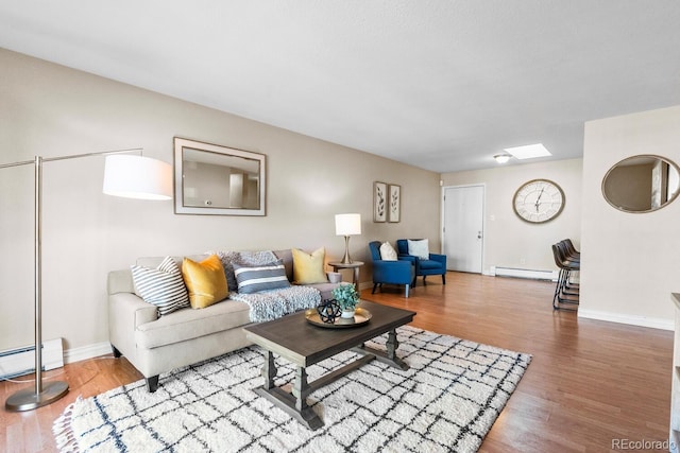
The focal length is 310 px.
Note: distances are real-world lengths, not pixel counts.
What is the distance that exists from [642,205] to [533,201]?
2.86 m

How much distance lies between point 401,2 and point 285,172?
2.60 m

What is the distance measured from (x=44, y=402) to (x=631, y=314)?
5427mm

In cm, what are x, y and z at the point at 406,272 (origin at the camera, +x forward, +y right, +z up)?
(471, 102, -70)

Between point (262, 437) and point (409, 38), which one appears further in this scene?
point (409, 38)

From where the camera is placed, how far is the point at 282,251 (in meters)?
3.63

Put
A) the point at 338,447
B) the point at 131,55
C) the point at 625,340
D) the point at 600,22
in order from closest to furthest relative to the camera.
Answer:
the point at 338,447, the point at 600,22, the point at 131,55, the point at 625,340

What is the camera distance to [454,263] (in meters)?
7.40

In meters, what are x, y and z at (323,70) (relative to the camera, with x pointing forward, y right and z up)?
(2.53, -0.14, 1.29)

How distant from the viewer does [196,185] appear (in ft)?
10.4

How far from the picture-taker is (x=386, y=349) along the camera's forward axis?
8.70ft

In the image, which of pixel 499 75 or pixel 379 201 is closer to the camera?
pixel 499 75

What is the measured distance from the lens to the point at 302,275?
346 centimetres

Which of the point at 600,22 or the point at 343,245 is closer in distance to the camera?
the point at 600,22

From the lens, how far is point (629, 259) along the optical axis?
3518mm

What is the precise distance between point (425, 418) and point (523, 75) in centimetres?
274

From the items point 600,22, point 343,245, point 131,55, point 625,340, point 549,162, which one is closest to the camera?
point 600,22

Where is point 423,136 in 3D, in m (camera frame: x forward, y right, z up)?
(4.38, 1.20, 1.30)

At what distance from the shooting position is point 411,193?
21.6 ft

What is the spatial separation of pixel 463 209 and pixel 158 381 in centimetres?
676

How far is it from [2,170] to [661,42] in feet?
15.6

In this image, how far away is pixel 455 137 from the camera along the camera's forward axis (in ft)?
14.6

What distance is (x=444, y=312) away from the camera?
3.91m
